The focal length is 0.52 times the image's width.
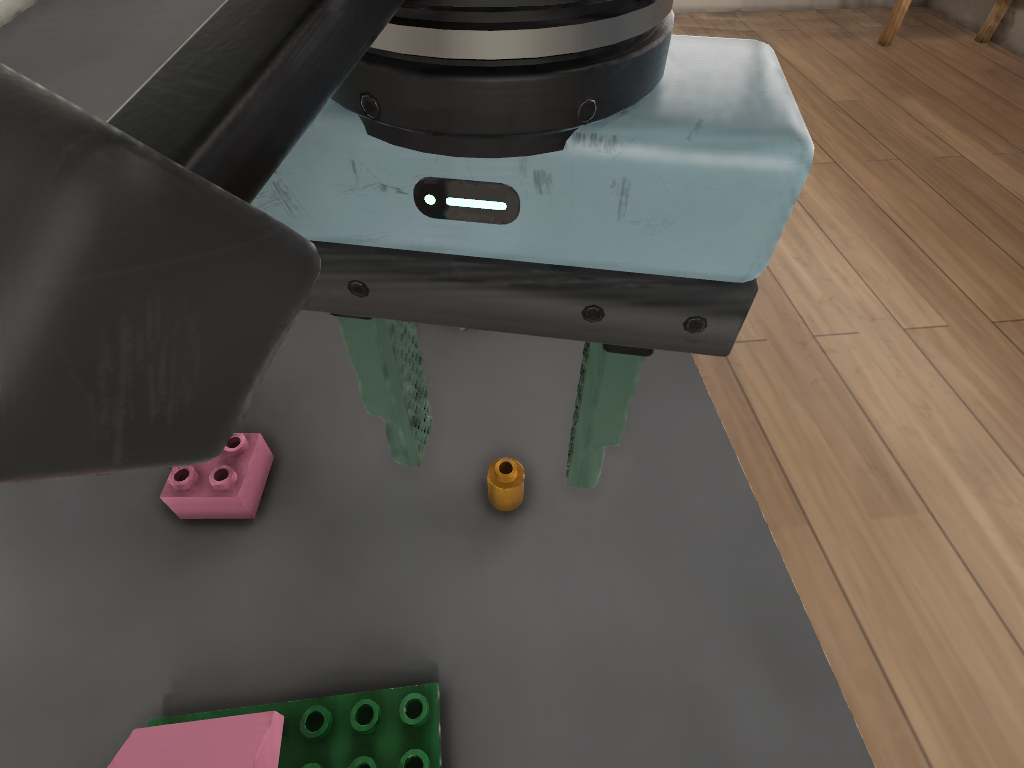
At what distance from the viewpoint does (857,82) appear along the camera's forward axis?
2384 millimetres

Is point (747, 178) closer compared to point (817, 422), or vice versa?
point (747, 178)

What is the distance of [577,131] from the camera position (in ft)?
0.286

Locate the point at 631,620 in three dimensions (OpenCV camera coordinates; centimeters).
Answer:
(4.6, 9.1, 21.2)

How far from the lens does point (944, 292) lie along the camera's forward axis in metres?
1.481

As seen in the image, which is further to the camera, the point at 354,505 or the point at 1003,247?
the point at 1003,247

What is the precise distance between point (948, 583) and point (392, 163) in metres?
1.239

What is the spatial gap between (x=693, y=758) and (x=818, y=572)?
95.6cm

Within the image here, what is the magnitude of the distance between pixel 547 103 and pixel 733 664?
20.3cm

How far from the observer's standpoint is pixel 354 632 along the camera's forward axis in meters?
0.208

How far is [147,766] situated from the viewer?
0.382 feet

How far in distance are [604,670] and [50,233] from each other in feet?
0.695

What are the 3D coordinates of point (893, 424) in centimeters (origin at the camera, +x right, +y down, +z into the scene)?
(82.5, 8.8, 119.4)

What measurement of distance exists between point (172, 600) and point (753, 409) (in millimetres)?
1203

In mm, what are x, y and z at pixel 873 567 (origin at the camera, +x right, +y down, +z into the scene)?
(646, 328, 987)

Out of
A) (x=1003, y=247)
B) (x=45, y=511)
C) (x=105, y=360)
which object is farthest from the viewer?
(x=1003, y=247)

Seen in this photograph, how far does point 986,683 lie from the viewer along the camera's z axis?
86.7cm

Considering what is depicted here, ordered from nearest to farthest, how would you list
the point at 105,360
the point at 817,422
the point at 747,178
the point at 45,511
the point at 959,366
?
the point at 105,360 → the point at 747,178 → the point at 45,511 → the point at 817,422 → the point at 959,366

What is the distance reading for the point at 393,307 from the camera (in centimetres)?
12.2

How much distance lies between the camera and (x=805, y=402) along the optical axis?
123.1 cm

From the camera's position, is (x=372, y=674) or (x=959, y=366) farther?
(x=959, y=366)

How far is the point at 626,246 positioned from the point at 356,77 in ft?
0.169

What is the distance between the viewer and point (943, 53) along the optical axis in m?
2.614
